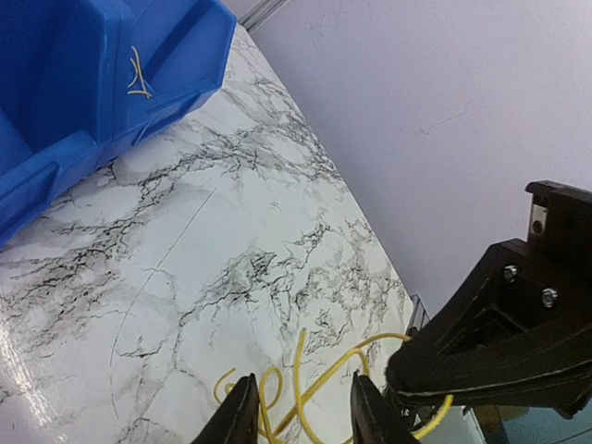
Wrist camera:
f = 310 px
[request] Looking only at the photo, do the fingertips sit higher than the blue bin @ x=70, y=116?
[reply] no
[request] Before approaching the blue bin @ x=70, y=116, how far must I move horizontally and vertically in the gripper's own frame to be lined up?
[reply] left 12.5 centimeters, up 8.8 centimeters
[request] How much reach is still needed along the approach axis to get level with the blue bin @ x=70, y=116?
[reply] 7.9 centimeters
